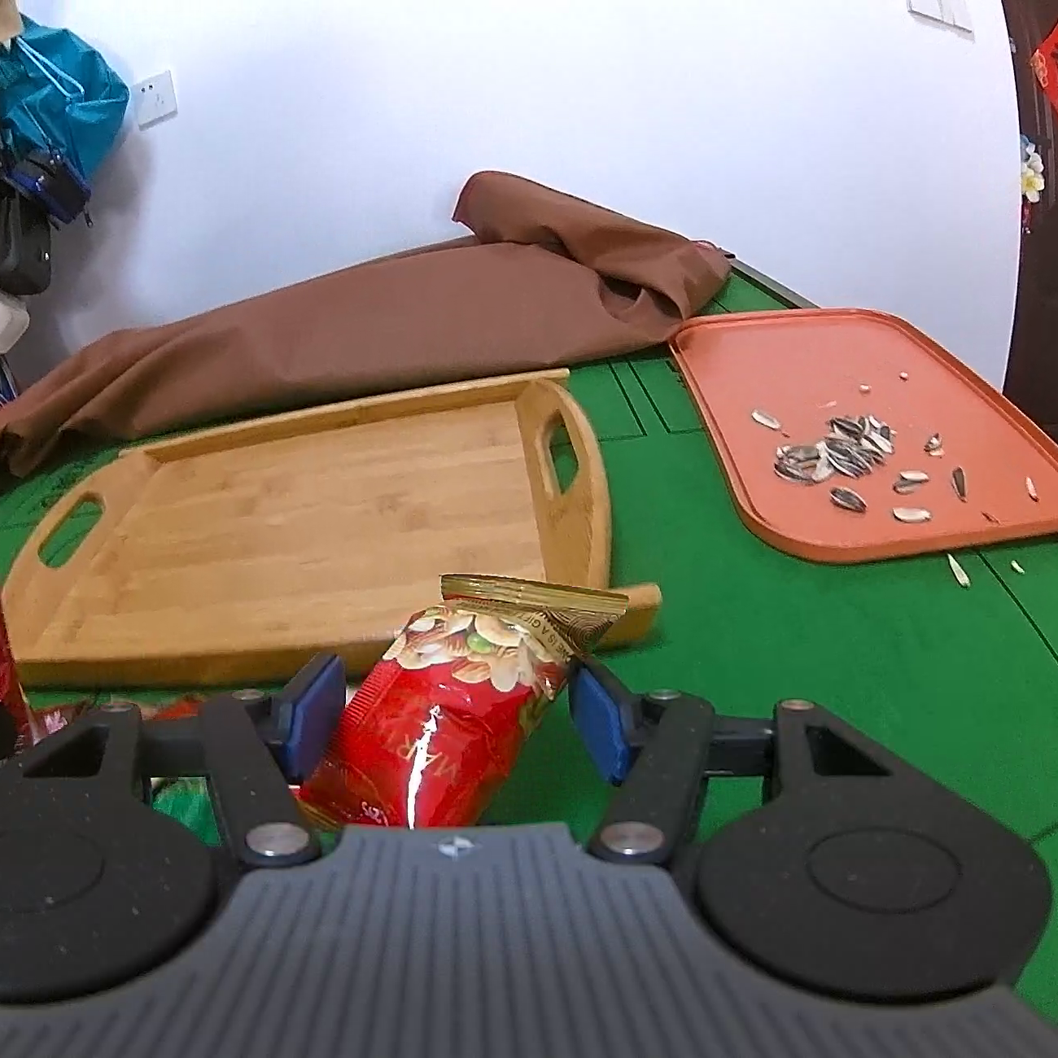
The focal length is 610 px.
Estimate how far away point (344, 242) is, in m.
0.96
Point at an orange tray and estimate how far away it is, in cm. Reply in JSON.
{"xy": [801, 365], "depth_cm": 43.0}
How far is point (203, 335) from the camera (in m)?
0.53
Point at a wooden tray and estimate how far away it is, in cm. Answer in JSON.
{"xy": [245, 548], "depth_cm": 33.8}
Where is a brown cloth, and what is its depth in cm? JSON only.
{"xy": [557, 281], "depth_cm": 55.2}
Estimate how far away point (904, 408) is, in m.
0.34
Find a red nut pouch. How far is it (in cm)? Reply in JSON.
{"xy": [439, 718], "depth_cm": 11.5}
